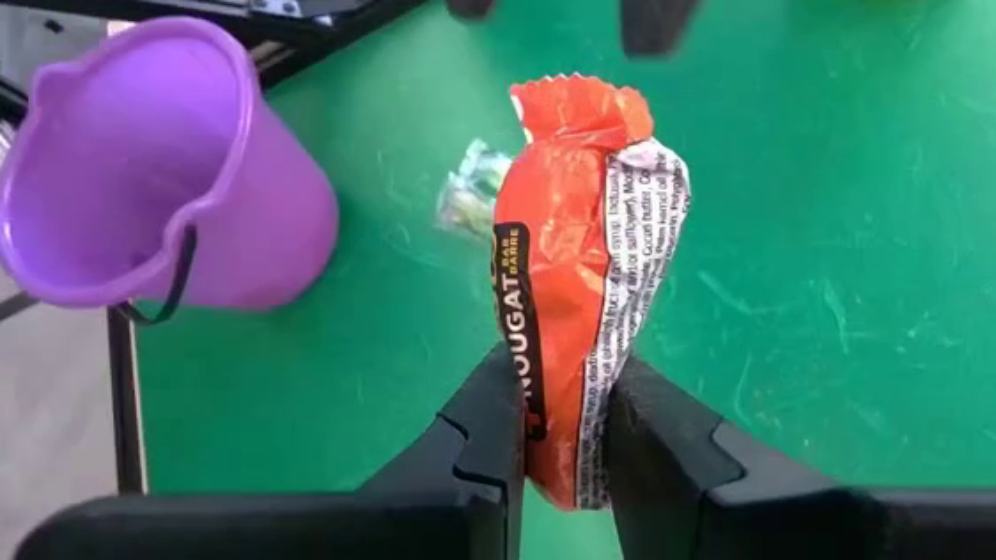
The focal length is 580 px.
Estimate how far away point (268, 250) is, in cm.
33.1
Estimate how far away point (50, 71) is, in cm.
32.5
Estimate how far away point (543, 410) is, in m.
0.09
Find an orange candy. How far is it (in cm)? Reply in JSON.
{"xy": [580, 284], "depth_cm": 8.3}
